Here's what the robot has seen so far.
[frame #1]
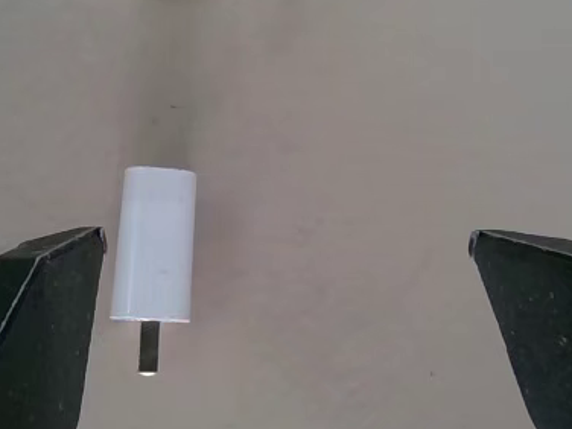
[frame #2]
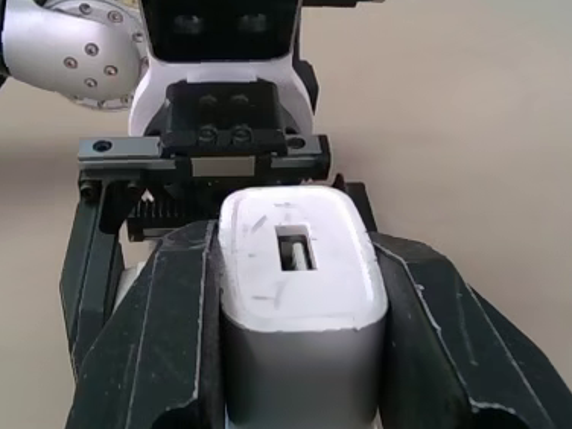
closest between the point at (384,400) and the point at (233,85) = The point at (384,400)
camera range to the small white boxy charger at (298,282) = 0.081 metres
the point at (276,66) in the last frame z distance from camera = 0.189 metres
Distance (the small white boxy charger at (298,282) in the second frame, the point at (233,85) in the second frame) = 0.116 metres
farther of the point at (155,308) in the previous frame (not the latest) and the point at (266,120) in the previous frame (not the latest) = The point at (266,120) in the previous frame (not the latest)
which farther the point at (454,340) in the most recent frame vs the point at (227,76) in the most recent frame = The point at (227,76) in the most recent frame
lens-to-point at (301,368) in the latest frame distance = 0.077 metres
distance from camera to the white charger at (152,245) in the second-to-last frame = 0.173 metres
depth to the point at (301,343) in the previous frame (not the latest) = 0.203 metres
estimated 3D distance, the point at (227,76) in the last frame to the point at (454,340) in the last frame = 0.136 metres
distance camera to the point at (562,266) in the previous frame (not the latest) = 0.081 metres
